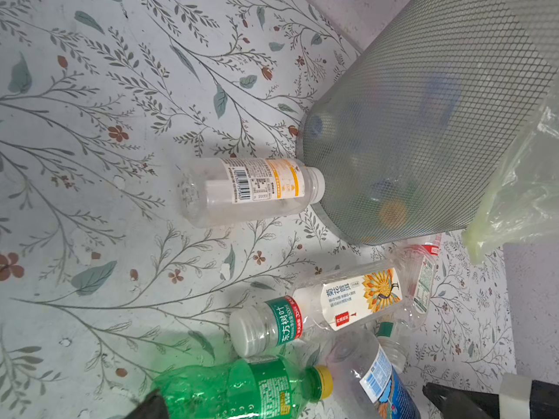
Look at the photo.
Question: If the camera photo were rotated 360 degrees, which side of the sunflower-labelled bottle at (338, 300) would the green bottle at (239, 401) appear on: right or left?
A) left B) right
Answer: A) left

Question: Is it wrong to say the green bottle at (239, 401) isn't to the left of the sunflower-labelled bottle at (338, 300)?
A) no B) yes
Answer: B) yes

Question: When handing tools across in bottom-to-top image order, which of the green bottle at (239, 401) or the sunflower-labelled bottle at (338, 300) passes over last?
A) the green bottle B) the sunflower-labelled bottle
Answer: B) the sunflower-labelled bottle

